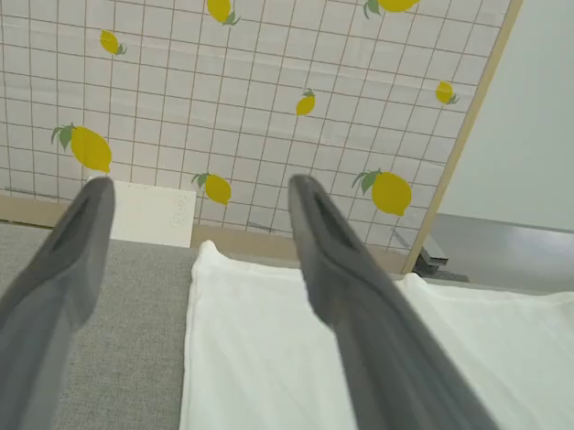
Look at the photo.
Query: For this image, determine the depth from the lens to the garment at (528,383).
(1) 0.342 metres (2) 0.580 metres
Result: 1
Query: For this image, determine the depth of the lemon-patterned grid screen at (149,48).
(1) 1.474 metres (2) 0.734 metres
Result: 2
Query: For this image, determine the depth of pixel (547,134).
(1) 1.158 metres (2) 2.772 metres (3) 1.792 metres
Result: 1
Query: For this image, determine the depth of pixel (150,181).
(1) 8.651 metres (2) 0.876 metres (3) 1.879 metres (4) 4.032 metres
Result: 2
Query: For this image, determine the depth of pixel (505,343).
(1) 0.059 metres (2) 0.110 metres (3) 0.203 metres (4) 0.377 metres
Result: 4
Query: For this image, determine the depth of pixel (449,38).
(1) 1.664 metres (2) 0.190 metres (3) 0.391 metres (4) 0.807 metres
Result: 4
